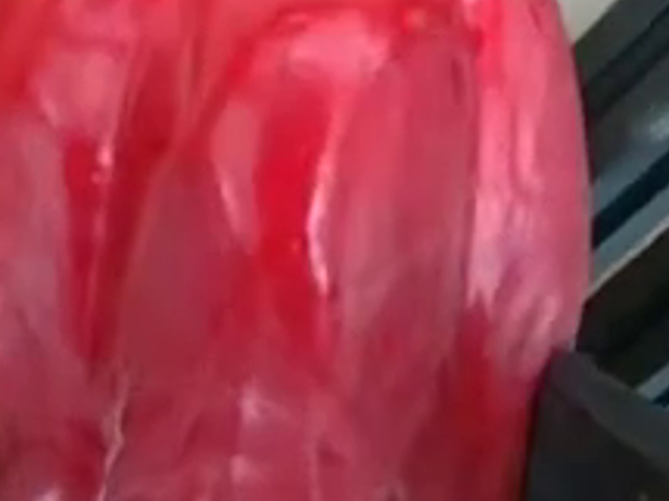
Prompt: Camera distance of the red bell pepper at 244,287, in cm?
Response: 8.1cm.

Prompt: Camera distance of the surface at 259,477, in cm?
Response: 8.6cm.

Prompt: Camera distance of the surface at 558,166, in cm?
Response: 9.7cm.

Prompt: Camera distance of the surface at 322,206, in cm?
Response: 7.9cm.

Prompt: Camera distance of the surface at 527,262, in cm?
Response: 9.7cm.

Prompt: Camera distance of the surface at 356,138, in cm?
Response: 8.0cm.

